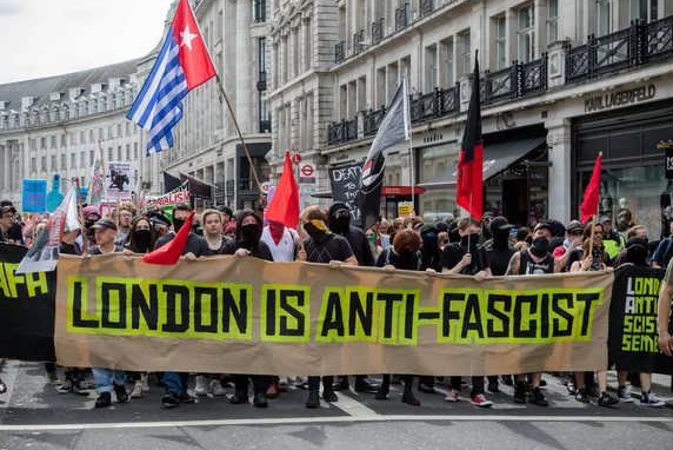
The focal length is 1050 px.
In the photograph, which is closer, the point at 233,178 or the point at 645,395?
the point at 645,395

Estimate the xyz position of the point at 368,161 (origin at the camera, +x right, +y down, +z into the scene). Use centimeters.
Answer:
(43, -84, 1405)

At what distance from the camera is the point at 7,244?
31.4ft

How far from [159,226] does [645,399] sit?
5650mm

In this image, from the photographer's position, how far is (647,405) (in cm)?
993

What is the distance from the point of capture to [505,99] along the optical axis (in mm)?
26944

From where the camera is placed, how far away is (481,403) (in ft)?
31.8

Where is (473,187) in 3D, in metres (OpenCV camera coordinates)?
(1.30, -0.35, 9.99)

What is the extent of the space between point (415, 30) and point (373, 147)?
19.7m

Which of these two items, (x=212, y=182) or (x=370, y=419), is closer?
(x=370, y=419)

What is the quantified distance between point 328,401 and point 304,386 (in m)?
1.10

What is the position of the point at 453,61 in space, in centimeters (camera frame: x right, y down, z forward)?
(350, -487, 3133)

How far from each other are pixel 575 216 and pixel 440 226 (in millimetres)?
12092

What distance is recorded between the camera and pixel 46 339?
30.6 ft

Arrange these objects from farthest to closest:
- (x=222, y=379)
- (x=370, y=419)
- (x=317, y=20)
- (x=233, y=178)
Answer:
1. (x=233, y=178)
2. (x=317, y=20)
3. (x=222, y=379)
4. (x=370, y=419)

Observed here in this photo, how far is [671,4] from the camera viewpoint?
20166 millimetres

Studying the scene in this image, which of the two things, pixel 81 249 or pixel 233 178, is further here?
pixel 233 178

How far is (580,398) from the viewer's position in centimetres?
1016

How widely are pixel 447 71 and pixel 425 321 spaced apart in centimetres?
2334

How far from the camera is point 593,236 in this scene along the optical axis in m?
10.4

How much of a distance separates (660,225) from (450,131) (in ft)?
37.6

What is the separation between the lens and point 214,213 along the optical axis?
10.2 metres

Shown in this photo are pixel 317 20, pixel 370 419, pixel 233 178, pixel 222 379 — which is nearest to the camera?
pixel 370 419
